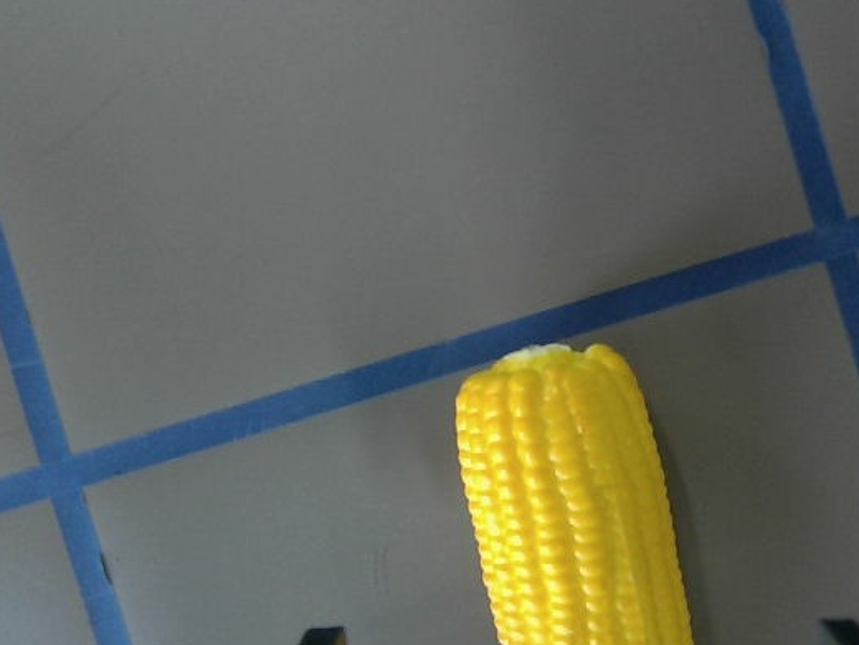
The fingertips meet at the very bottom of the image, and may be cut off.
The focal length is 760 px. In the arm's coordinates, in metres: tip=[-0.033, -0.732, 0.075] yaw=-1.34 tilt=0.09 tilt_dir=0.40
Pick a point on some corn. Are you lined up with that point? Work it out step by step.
Corn: at (583, 548)
Where the gripper would land: (567, 601)
Gap right in the image ≈ 0.004 m
Gap up in the image ≈ 0.012 m
Image right, in the arm's axes = (cos(yaw), sin(yaw)) = (cos(-1.34), sin(-1.34)) = (0.229, -0.973)
Image up, in the arm's axes = (-sin(yaw), cos(yaw)) = (0.973, 0.229)
Move = gap right × image right + gap up × image up = 0.004 × (0.229, -0.973) + 0.012 × (0.973, 0.229) = (0.013, -0.001) m
Goal = tip + move = (-0.033, -0.732) + (0.013, -0.001) = (-0.020, -0.733) m
Distance to move = √(0.013² + (-0.001)²) = 0.013 m
Lined up (within 0.02 m)? 0.013 < 0.02, so yes
